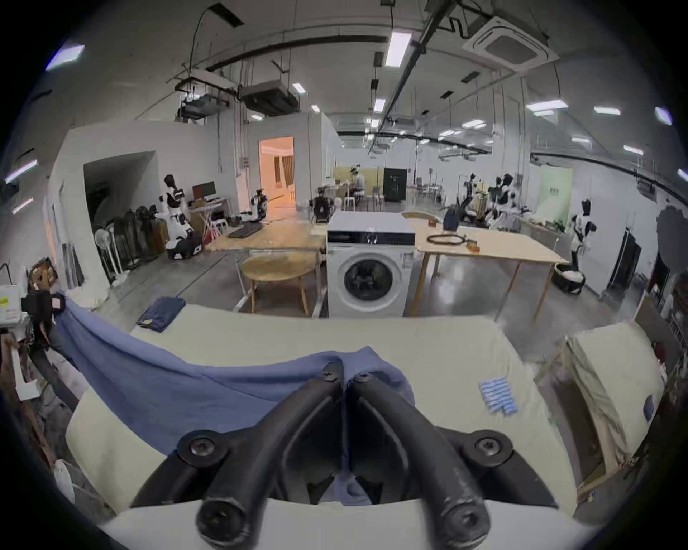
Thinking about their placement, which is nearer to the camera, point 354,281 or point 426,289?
point 354,281

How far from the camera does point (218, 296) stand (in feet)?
6.622

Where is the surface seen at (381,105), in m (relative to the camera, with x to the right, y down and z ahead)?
(1.178, -5.379, 4.912)

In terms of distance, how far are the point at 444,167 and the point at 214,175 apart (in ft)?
25.150

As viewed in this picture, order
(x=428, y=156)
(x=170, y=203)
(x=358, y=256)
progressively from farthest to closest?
(x=428, y=156) > (x=170, y=203) > (x=358, y=256)

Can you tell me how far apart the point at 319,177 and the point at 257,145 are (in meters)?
2.222

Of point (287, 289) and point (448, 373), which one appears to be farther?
point (287, 289)

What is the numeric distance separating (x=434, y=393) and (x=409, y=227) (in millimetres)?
1067

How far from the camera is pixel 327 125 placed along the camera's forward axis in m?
5.293

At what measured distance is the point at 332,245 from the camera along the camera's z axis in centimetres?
130.0

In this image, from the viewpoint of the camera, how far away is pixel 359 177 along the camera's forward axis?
248.92 inches

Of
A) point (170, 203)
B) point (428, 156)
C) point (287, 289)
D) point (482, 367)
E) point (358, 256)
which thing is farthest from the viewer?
point (428, 156)

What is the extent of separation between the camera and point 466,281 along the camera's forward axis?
7.955 ft

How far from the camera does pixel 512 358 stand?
64.9 cm

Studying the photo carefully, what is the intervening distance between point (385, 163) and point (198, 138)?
6.344 m

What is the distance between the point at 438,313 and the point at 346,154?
7.078 m

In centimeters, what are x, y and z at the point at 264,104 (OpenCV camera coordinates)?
(-194.9, -421.9, 359.0)

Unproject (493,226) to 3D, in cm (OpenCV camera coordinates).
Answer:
(291.9, -96.3, 321.9)

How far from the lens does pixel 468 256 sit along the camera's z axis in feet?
4.124

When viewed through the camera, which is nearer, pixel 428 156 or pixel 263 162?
pixel 263 162

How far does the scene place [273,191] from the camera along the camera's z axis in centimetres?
617.9

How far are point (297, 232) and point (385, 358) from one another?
4.058 ft

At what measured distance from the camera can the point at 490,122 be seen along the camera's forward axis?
4.267m
